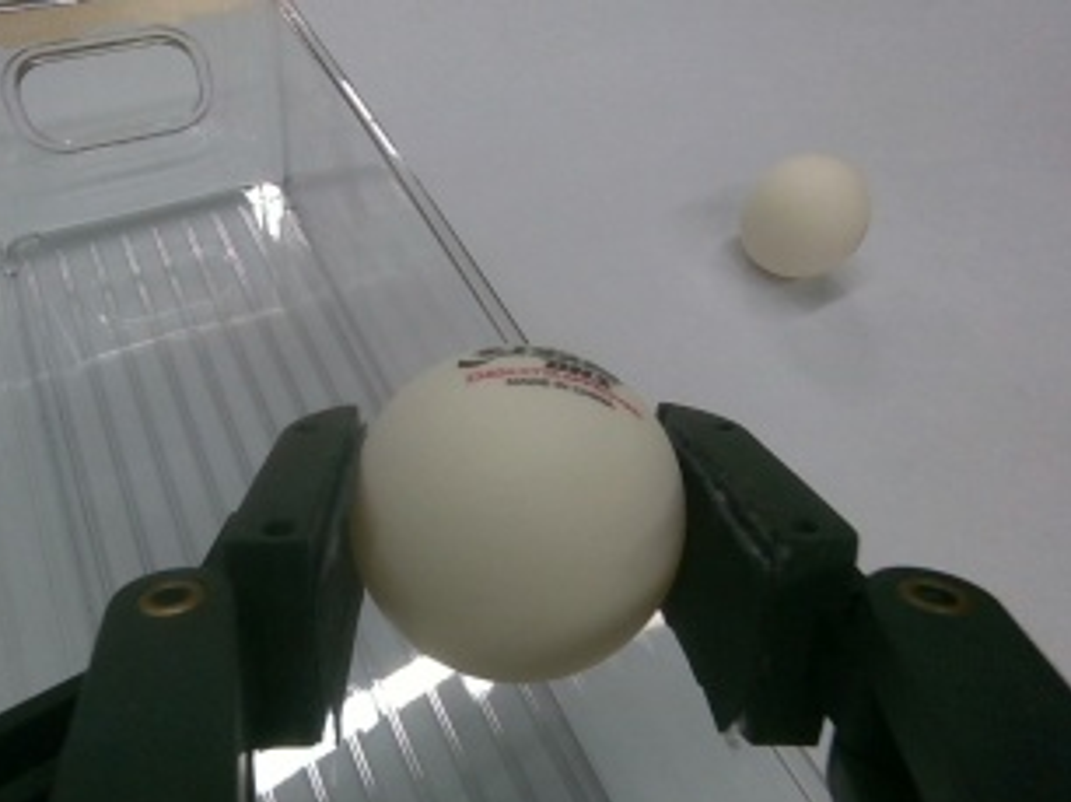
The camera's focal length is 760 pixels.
- depth to the ball at (806, 215): 9.3 in
- object width the ball at (806, 215): 1.5 in
